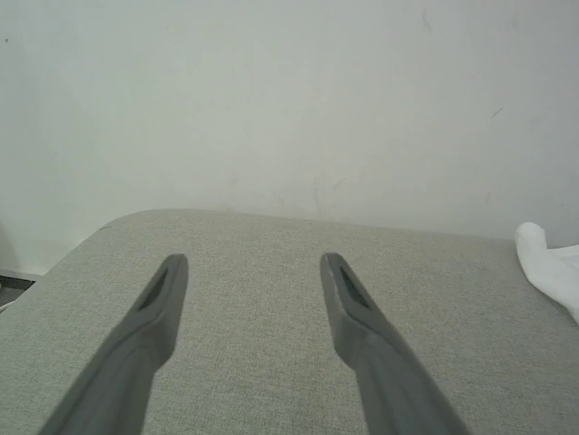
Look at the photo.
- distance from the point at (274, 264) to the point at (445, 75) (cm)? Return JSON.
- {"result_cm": 34.4}
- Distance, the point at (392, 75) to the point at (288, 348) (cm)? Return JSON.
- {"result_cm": 38.4}
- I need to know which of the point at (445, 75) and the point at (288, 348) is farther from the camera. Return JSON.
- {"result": "point at (445, 75)"}
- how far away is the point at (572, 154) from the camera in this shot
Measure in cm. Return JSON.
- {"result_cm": 48.2}
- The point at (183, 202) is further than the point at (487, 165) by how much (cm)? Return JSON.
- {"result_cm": 10.8}
